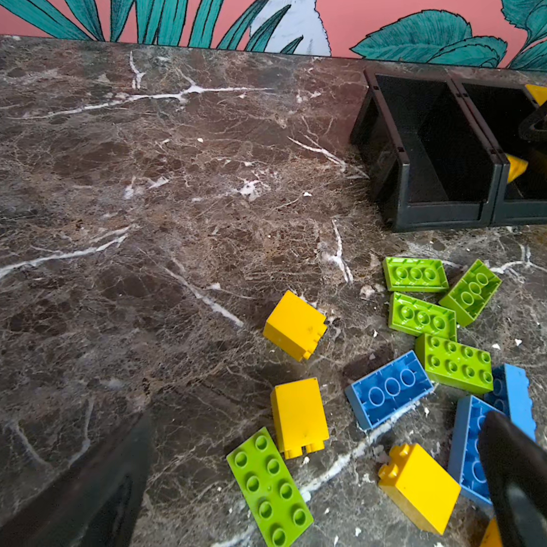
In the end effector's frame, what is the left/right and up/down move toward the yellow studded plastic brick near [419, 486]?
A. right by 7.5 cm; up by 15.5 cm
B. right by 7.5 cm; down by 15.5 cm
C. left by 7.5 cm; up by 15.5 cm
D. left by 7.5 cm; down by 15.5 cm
B

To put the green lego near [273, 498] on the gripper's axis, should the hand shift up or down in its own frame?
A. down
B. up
A

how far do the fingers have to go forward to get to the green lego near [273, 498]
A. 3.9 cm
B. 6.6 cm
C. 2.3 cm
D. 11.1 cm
B

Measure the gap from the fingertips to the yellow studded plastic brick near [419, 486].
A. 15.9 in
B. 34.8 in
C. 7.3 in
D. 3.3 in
C

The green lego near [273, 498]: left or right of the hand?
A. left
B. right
A

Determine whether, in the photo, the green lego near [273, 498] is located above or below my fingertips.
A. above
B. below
B

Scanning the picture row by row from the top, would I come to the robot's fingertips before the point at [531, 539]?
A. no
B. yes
B

